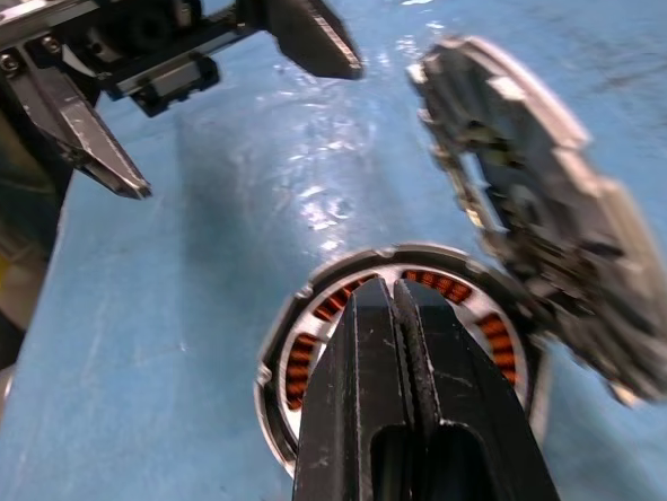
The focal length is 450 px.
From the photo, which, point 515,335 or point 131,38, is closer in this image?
point 515,335

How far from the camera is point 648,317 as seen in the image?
69 mm

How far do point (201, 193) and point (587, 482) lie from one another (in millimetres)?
236

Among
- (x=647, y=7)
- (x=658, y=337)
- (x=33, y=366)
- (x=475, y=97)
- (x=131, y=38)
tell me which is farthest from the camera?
(x=647, y=7)

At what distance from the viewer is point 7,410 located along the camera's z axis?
8.17 inches

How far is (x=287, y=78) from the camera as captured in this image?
332 millimetres

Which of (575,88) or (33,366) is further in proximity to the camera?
(575,88)

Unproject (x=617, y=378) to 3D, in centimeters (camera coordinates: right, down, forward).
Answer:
(6.2, 2.8, 9.6)

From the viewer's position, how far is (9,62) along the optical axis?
0.449ft

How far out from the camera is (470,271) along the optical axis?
6.11 inches

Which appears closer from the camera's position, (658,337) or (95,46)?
(658,337)

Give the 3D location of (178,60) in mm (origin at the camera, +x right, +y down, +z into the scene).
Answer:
(-59, -72, 169)

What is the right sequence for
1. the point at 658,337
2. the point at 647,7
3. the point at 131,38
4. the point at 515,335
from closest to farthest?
1. the point at 658,337
2. the point at 515,335
3. the point at 131,38
4. the point at 647,7

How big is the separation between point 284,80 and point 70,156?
0.752 ft

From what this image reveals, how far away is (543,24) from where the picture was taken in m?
0.304

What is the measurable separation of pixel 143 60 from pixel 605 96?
0.765ft

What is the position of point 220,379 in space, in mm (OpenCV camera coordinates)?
(-48, 56, 190)

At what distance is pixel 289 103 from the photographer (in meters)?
0.309

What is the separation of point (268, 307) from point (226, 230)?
0.061m

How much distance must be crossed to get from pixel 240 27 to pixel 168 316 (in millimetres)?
136

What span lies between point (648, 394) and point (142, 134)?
0.341m

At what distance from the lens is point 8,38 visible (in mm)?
135

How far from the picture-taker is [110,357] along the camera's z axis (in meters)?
0.212
